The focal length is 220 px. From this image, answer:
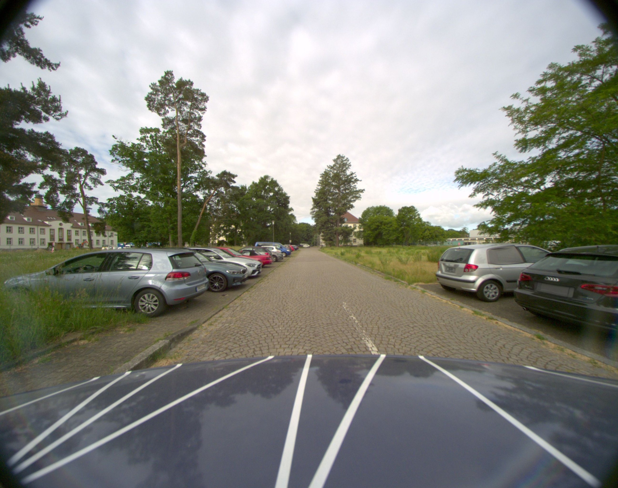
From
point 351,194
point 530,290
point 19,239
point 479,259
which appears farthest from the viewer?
point 19,239

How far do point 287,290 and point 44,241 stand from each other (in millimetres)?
119453

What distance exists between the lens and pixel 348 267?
1589 cm

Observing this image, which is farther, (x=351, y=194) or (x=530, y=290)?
(x=351, y=194)

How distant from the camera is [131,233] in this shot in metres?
64.4

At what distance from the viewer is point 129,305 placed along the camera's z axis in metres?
4.58

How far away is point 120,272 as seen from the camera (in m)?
4.71

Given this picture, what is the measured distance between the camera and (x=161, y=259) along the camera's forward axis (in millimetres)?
4793

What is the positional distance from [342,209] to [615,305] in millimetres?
62345

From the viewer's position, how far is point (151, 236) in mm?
64424

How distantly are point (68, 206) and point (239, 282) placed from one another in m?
60.3

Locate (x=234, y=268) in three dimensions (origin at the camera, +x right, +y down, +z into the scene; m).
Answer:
(-2.76, 0.82, 7.93)

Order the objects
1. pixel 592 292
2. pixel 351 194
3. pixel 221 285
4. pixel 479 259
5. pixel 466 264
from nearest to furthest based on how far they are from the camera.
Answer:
pixel 592 292
pixel 479 259
pixel 466 264
pixel 221 285
pixel 351 194

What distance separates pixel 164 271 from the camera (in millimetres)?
4757

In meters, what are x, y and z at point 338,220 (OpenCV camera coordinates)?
(9.01, -8.14, 68.92)

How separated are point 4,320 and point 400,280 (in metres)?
10.6

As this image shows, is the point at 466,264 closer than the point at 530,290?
No

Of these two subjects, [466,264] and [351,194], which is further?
[351,194]

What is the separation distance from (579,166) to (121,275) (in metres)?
13.4

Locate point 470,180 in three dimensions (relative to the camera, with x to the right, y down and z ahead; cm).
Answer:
(676, -278, 915)

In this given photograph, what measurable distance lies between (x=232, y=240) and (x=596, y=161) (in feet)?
247

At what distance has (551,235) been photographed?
24.5 ft

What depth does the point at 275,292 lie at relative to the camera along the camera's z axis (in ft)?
25.4
